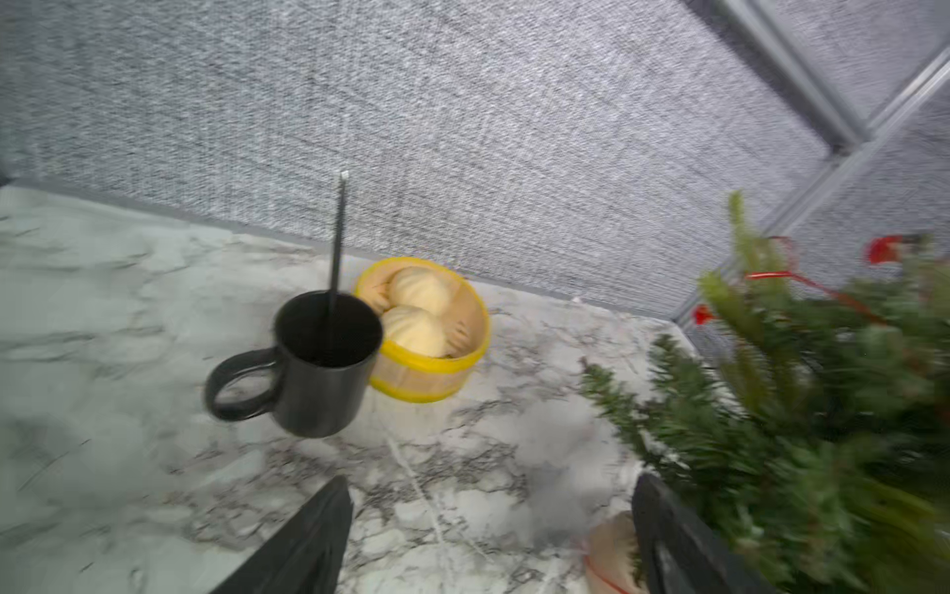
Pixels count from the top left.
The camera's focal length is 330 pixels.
If the black mug were pushed a little toward the left edge of the frame, would it get farther from the centre? -> yes
Want the black mug farther from the image centre? Push it from which side, left or right? -> right
